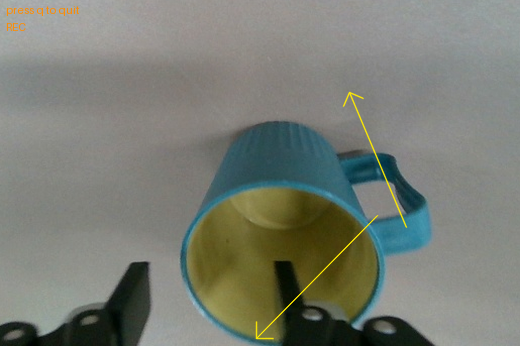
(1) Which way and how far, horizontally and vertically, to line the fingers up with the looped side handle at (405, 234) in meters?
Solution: right: 0.082 m / up: 0.019 m
